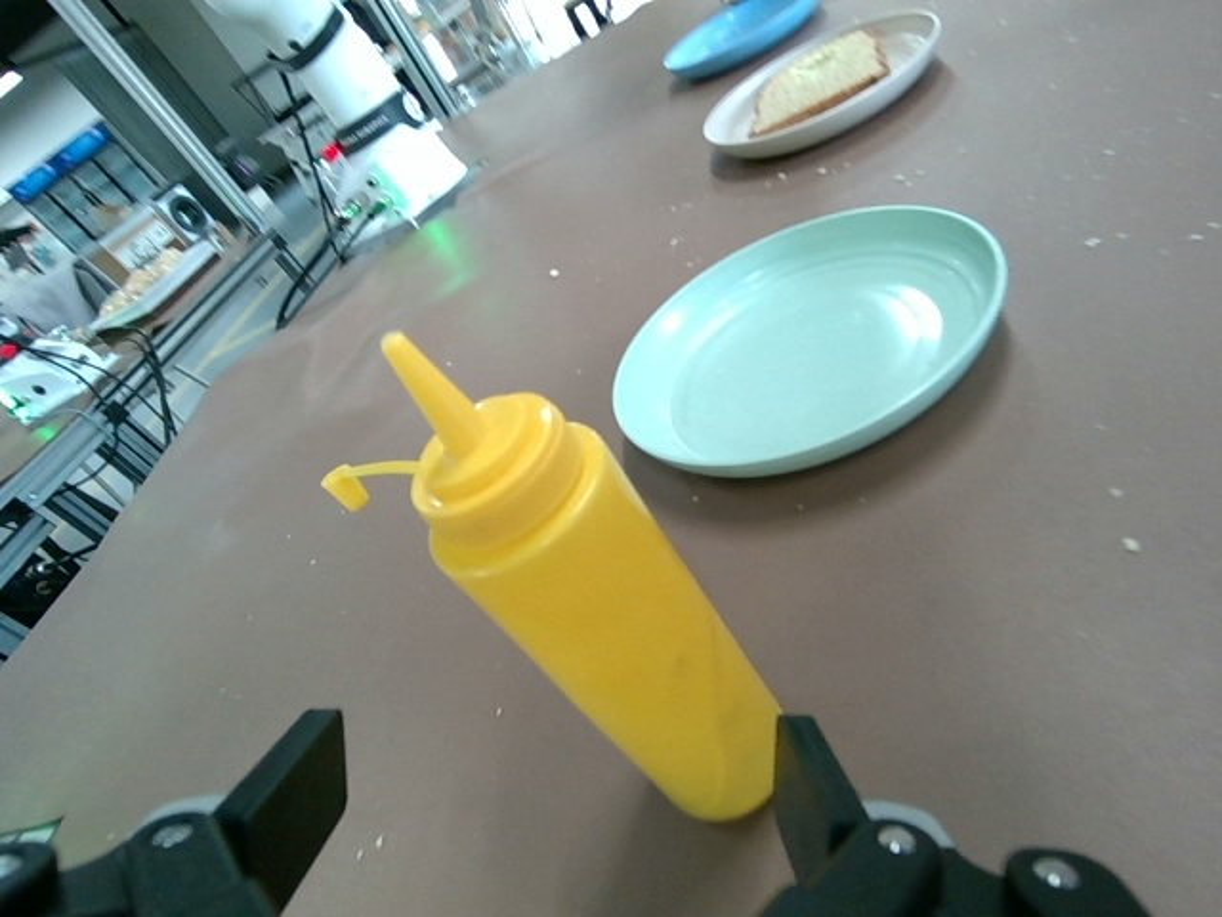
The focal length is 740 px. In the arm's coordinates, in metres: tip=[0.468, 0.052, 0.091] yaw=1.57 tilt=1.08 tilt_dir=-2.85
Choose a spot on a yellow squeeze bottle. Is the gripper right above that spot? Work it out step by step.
Yellow squeeze bottle: at (573, 574)
Spot straight below the gripper: (739, 888)
Error right in the image ~ 0.015 m, ignoring height (the point only appears left of the landing spot because of the viewpoint)
Error up in the image ~ 0.022 m
Image right, in the arm's axes = (cos(yaw), sin(yaw)) = (cos(1.57), sin(1.57)) = (0.001, 1.000)
Image up, in the arm's axes = (-sin(yaw), cos(yaw)) = (-1.000, 0.001)
Move = error right * image right + error up * image up = 0.015 * (0.001, 1.000) + 0.022 * (-1.000, 0.001) = (-0.022, 0.015) m
Target = tip + move = (0.468, 0.052) + (-0.022, 0.015) = (0.446, 0.067) m
Distance to move = sqrt((-0.022)**2 + 0.015**2) = 0.027 m
Lined up (within 0.02 m)? 0.027 >= 0.02, so no
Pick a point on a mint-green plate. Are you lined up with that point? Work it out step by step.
Mint-green plate: at (823, 335)
Spot straight below the gripper: (739, 888)
Error right in the image ~ 0.089 m
Error up in the image ~ 0.250 m
Image right, in the arm's axes = (cos(yaw), sin(yaw)) = (cos(1.57), sin(1.57)) = (0.001, 1.000)
Image up, in the arm's axes = (-sin(yaw), cos(yaw)) = (-1.000, 0.001)
Move = error right * image right + error up * image up = 0.089 * (0.001, 1.000) + 0.250 * (-1.000, 0.001) = (-0.250, 0.089) m
Target = tip + move = (0.468, 0.052) + (-0.250, 0.089) = (0.218, 0.141) m
Distance to move = sqrt((-0.250)**2 + 0.089**2) = 0.265 m
Lined up (within 0.02 m)? 0.265 >= 0.02, so no
